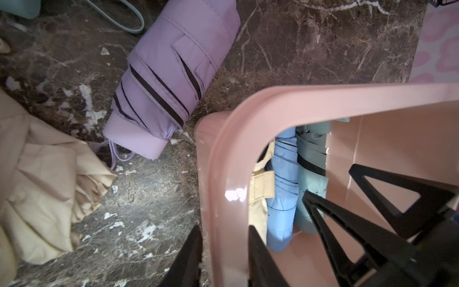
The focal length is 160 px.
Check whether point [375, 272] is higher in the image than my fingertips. no
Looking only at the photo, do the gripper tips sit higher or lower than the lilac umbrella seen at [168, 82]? lower
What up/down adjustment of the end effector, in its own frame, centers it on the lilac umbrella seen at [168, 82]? up 70 millimeters
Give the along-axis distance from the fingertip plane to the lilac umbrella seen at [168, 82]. 77 millimeters
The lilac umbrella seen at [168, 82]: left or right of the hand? left
